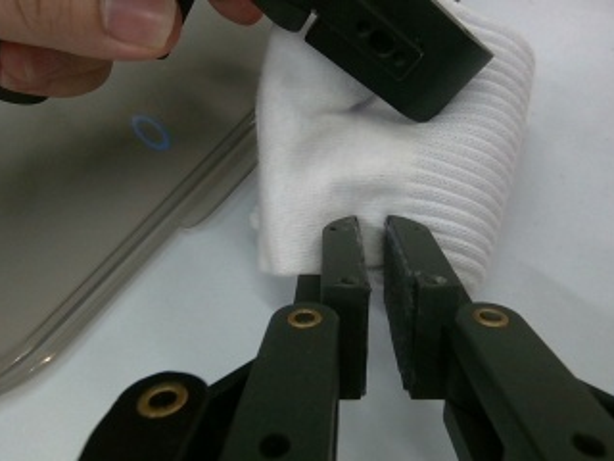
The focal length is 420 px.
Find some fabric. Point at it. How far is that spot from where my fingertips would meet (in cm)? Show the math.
Where the fingertips would meet: pixel (371, 254), depth ≈ 11.2 cm
Fabric: pixel (365, 164), depth ≈ 9.9 cm
Forward = object depth - fingertip depth = 9.9 - 11.2 = -1.3 cm
Right of the fingertips ≈ -0.2 cm
Down from the fingertips ≈ -2.2 cm
Straight-line distance = √(forward² + right² + down²) = √((-1.3)² + (-0.2)² + (-2.2)²) = 2.6 cm
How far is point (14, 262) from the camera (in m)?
0.163
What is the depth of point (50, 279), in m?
0.155
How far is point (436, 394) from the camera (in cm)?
7.4
